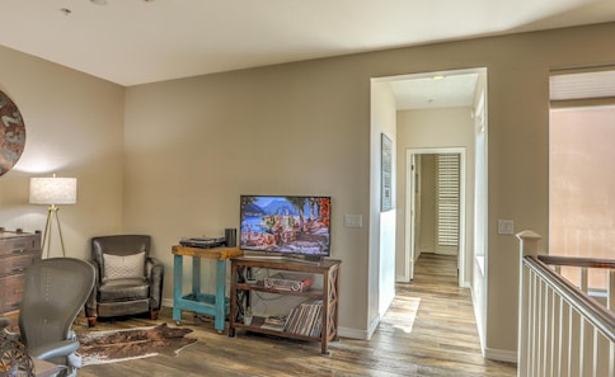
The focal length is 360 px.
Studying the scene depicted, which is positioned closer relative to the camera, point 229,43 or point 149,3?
point 149,3

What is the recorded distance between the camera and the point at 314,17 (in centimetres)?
282

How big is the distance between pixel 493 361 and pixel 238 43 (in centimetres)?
358

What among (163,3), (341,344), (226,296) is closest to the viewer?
(163,3)

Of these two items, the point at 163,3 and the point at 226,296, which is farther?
the point at 226,296

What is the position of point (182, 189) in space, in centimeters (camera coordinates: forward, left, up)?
(436, 151, -2)

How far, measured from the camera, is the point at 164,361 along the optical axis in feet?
9.52

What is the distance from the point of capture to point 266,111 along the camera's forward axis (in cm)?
392

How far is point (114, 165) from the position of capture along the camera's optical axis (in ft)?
15.2

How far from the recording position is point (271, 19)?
9.46 ft

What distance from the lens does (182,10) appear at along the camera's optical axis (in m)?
2.78

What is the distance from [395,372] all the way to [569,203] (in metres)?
2.10

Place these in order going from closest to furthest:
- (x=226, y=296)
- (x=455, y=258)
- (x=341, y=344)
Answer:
(x=341, y=344) → (x=226, y=296) → (x=455, y=258)

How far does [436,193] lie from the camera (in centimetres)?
790

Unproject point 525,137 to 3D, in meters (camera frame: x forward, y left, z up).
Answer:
(3.03, -1.83, 0.42)

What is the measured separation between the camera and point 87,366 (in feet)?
9.15

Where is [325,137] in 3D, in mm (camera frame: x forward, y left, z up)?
(3655, -186, 507)

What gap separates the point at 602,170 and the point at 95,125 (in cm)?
529

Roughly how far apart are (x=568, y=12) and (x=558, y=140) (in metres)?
1.05

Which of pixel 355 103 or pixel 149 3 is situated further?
pixel 355 103

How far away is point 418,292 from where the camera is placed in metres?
5.18

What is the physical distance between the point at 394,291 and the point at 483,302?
5.98 ft

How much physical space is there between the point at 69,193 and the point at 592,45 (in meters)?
4.84
